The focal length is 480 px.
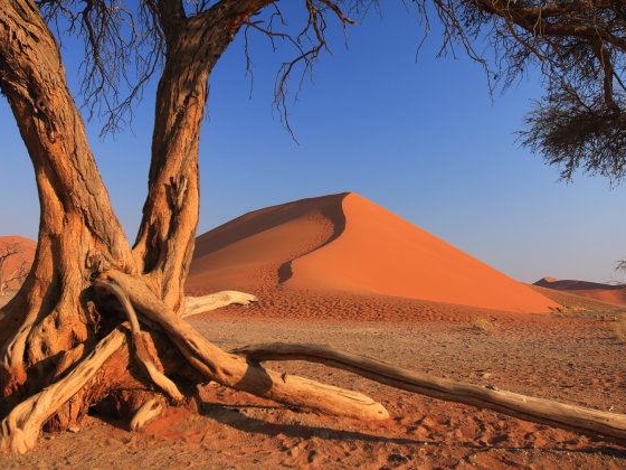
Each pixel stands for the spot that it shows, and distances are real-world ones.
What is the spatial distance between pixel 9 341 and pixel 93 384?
0.80 m

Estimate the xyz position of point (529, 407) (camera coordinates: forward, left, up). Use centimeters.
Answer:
(326, -147, -117)

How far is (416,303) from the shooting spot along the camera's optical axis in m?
19.2

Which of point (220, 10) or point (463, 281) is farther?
point (463, 281)

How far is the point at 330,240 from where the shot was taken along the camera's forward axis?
34.8 m

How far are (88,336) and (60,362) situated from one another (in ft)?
1.20

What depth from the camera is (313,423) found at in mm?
3770

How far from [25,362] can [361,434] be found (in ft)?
8.70

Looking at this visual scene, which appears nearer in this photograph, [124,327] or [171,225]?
[124,327]

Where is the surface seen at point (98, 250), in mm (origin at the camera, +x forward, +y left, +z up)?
(4179, 1836, -130)

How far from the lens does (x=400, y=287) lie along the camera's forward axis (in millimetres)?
28477

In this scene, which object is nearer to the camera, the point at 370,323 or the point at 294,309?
the point at 370,323

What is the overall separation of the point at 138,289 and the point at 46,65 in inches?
76.9

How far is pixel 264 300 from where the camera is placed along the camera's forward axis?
66.6ft

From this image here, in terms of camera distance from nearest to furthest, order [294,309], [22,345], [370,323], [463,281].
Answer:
[22,345] → [370,323] → [294,309] → [463,281]

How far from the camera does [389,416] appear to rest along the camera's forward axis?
13.1ft

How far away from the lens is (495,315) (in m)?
18.3

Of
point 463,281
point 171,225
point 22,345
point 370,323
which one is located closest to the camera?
point 22,345

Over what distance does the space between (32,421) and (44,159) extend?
2.05 metres

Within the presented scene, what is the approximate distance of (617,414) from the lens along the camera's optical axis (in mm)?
3181

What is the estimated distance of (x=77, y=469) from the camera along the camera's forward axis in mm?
3017

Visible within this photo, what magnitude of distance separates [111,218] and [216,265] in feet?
92.1

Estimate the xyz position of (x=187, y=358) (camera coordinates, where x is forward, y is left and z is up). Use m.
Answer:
(3.80, 0.98, -0.97)
